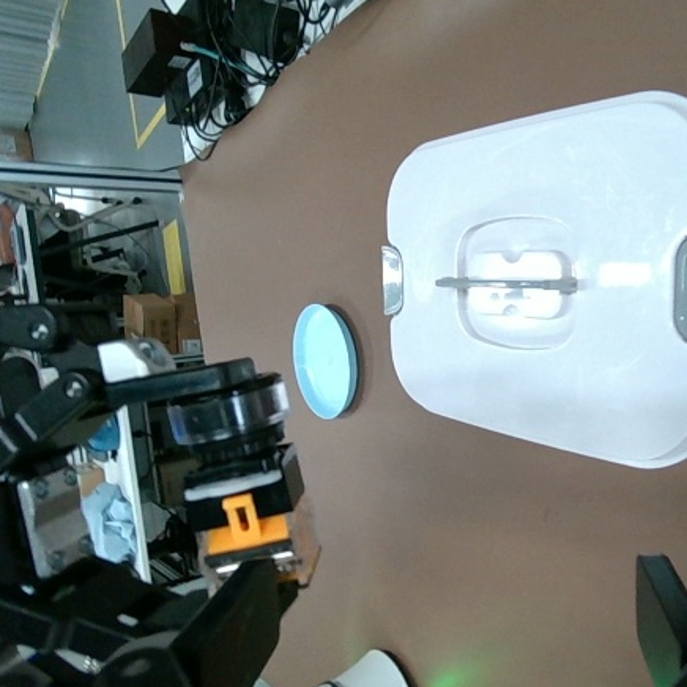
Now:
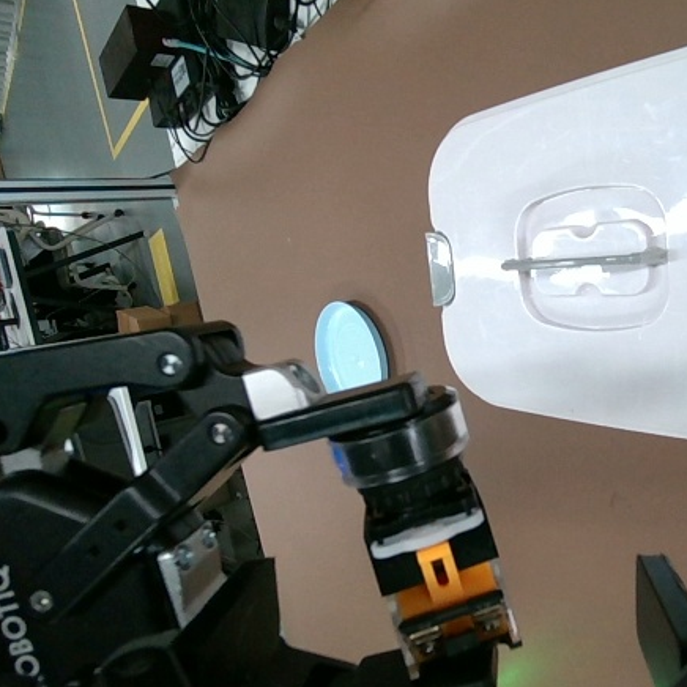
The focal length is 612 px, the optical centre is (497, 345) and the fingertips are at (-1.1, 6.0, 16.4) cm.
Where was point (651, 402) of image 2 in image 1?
[557, 418]
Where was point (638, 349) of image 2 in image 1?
[550, 368]
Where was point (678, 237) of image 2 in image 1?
[586, 269]
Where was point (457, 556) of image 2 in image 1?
[258, 507]
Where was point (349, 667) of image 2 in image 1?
[176, 597]
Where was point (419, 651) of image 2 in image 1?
[221, 583]
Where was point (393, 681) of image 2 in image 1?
[197, 605]
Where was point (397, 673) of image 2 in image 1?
[205, 600]
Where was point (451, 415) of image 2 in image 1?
[275, 391]
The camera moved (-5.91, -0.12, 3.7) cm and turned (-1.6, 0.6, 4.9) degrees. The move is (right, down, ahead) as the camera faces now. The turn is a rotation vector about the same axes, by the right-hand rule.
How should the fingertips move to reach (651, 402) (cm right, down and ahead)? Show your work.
Same point in image 1: (557, 418)
Lens distortion: small
With the camera's turn undone = (557, 418) rotated by (1.6, -0.6, -4.9) degrees = (556, 396)
Shift in x = 556 - 651 = -95 px
Pixels from centre = 556 - 497 = 59 px
Depth = (focal length × move right - pixels from centre × move ahead) / shift = (612 × (-5.91) - 59 × 3.7) / (-95) = (-3616.92 - 218.3) / (-95) = -3835.22 / (-95) = 40.4 cm
Right of the camera = (x - centre x) × depth / focal length = (651 - 497) × 40.4 / 612 = 10.2 cm
Down from the camera = (y - centre y) × depth / focal length = (402 - 345) × 40.4 / 612 = 3.8 cm
Offset = (right, down, depth) - fingertips = (10.2, 3.8, 40.4) - (-1.1, 6.0, 16.4) = (11.3, -2.2, 24.0) cm
Would the fingertips close on that exact spot? no
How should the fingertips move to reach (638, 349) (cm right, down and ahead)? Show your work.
Same point in image 1: (550, 368)
Lens distortion: small
With the camera's turn undone = (550, 368) rotated by (1.6, -0.6, -4.9) degrees = (545, 347)
Shift in x = 545 - 638 = -93 px
Pixels from centre = 545 - 497 = 48 px
Depth = (focal length × move right - pixels from centre × move ahead) / shift = (612 × (-5.91) - 48 × 3.7) / (-93) = (-3616.92 - 177.6) / (-93) = -3794.52 / (-93) = 40.8 cm
Right of the camera = (x - centre x) × depth / focal length = (638 - 497) × 40.8 / 612 = 9.4 cm
Down from the camera = (y - centre y) × depth / focal length = (349 - 345) × 40.8 / 612 = 0.3 cm
Offset = (right, down, depth) - fingertips = (9.4, 0.3, 40.8) - (-1.1, 6.0, 16.4) = (10.5, -5.7, 24.4) cm
Would the fingertips close on that exact spot? no
